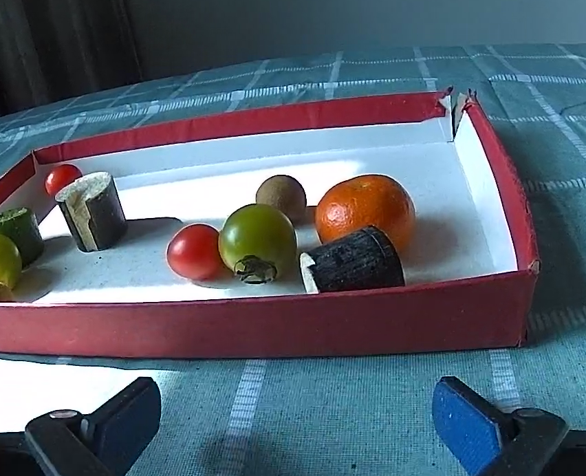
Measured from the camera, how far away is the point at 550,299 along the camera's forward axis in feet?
0.627

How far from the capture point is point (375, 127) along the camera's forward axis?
0.324 m

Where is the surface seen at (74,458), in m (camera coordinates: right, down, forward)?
(-0.035, 0.035, 0.072)

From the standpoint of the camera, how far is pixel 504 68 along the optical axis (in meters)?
0.460

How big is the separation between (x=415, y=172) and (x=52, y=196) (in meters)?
0.246

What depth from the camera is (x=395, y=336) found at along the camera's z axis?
0.173m

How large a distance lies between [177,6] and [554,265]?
4.007 feet

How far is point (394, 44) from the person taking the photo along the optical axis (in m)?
1.059

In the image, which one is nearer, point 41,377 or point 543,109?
point 41,377

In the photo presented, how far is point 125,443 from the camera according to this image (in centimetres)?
10.0

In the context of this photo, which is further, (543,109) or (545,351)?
(543,109)

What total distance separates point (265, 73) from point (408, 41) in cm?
61.1

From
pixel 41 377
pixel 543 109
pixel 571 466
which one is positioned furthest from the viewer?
pixel 543 109

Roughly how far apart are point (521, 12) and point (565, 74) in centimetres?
59.6

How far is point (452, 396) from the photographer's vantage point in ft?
0.363

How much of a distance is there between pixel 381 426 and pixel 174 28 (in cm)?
127.5

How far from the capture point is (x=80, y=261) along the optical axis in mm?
271

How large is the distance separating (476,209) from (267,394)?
145 millimetres

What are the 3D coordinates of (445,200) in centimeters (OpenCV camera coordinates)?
(8.1, -2.0, 26.6)

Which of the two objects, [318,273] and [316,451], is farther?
[318,273]

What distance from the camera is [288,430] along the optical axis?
0.534 feet

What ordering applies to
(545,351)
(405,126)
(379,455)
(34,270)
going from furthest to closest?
(405,126)
(34,270)
(545,351)
(379,455)

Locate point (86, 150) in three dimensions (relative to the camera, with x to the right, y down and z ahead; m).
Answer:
(-0.153, -0.066, 0.359)
